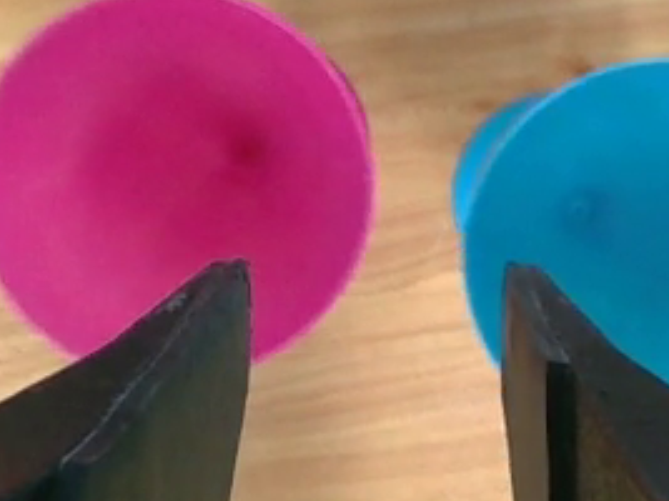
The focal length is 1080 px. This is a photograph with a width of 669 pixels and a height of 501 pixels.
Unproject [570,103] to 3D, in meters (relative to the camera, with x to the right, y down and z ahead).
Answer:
(0.051, -0.032, 0.229)

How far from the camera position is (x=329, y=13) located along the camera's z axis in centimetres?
37.9

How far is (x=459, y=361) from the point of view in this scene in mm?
395

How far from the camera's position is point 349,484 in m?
0.40

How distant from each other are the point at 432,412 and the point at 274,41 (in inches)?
8.16

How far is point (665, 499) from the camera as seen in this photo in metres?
0.07

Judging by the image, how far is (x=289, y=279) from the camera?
24.6 cm

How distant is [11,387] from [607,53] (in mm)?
246

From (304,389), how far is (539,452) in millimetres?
299

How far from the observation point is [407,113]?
1.256 ft

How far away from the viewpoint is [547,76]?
37.9 centimetres

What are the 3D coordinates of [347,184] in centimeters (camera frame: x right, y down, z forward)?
(0.3, -1.5, 23.2)

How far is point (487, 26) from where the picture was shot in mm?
377

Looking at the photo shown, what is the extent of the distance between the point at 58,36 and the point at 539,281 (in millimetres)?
133

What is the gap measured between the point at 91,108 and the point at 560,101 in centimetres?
10.4

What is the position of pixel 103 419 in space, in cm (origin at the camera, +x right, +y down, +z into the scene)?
(-1.9, 1.4, 9.2)

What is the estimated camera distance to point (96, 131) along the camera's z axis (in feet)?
0.82
